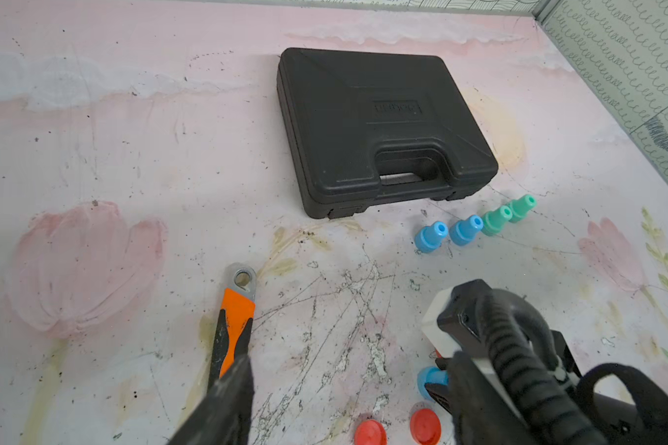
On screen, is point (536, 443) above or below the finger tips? Below
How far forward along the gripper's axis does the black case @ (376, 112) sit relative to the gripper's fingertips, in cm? About 30.3 cm
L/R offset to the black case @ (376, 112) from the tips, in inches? 1.1 in to the right
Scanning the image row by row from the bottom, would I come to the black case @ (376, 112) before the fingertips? No
